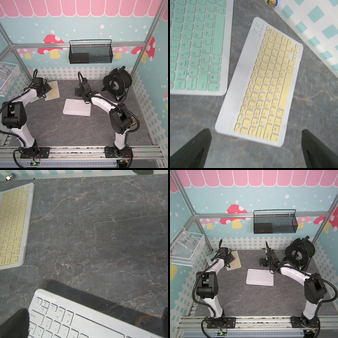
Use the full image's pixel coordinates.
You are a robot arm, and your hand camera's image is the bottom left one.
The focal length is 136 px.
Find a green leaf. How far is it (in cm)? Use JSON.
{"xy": [142, 170], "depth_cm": 36.8}
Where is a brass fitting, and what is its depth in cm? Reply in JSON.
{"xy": [8, 177], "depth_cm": 48.3}
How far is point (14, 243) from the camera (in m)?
0.35
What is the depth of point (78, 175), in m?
0.43
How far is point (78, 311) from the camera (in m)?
0.22
